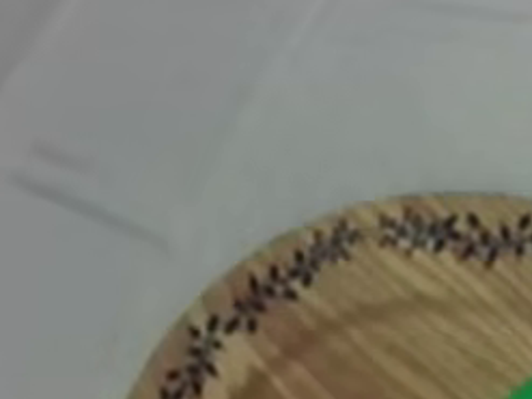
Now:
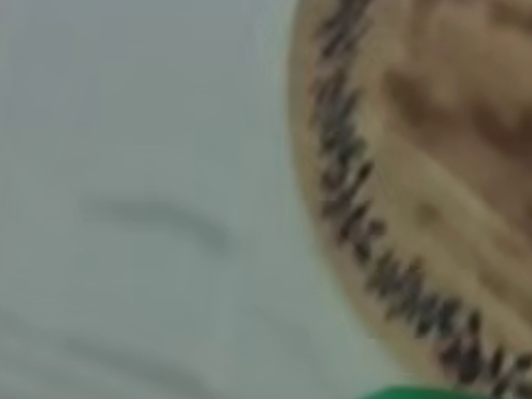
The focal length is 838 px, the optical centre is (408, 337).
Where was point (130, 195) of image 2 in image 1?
out of view
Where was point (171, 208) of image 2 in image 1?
out of view
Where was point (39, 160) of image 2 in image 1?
out of view
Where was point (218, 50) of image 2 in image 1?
out of view
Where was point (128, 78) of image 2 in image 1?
out of view
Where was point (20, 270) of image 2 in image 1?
out of view
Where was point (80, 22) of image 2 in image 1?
out of view
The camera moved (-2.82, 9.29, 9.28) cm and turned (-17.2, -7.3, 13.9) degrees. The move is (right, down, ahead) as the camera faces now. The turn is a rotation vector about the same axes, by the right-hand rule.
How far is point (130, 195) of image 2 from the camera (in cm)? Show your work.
In image 1: out of view, so can't triangulate
Depth ~ 40.5 cm
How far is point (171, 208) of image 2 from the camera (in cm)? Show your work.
In image 1: out of view, so can't triangulate
Depth ~ 39.4 cm
